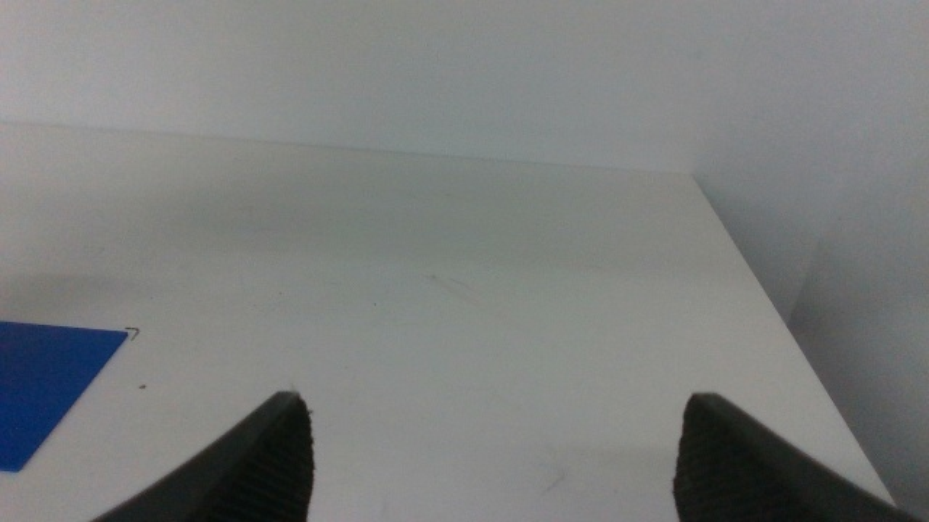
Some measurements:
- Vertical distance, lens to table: 24.1 cm
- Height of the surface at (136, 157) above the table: 0.0 cm
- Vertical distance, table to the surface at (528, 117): 4.7 cm
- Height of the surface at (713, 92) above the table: 8.4 cm
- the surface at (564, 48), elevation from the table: 11.4 cm
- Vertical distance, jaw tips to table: 15.5 cm
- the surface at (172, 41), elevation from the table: 9.4 cm
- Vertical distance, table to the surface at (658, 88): 8.4 cm
